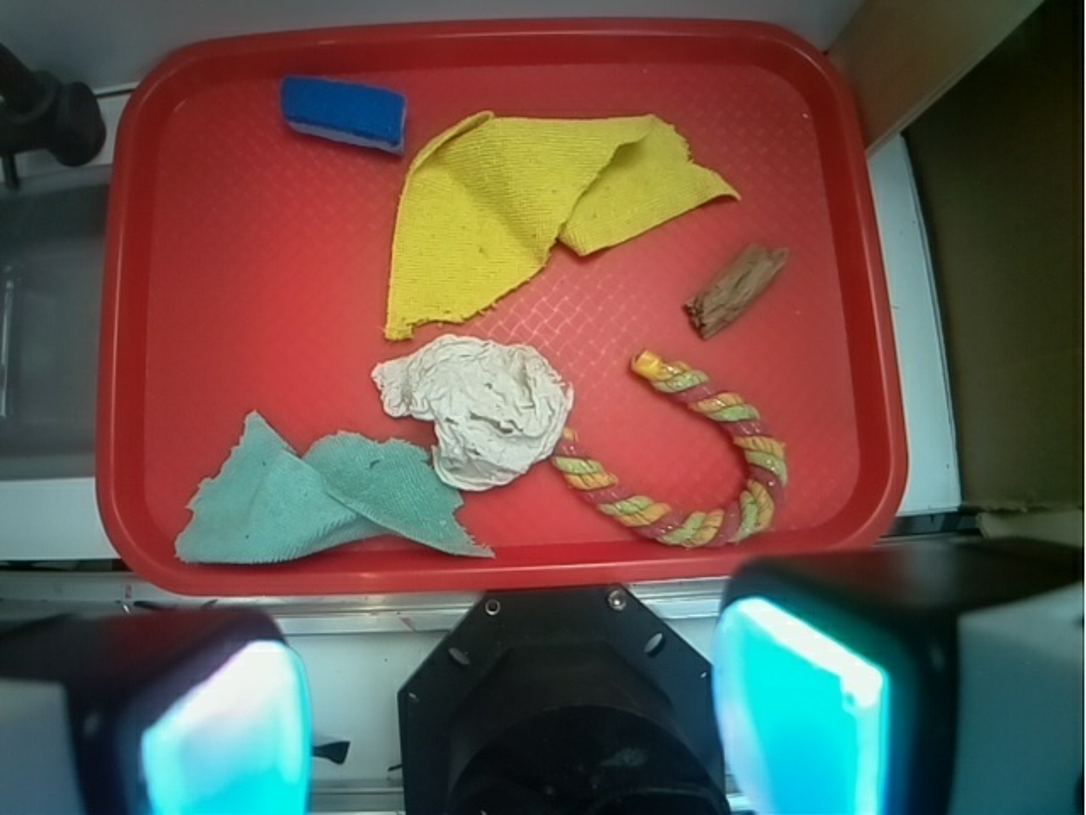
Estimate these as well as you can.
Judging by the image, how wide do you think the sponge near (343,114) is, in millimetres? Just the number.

33

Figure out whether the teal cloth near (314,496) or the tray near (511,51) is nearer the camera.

teal cloth

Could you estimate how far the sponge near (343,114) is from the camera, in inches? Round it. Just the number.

12

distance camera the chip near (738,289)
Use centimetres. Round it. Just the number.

29

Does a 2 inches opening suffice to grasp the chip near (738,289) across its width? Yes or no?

yes

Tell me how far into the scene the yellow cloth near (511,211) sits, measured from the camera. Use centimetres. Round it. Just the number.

29

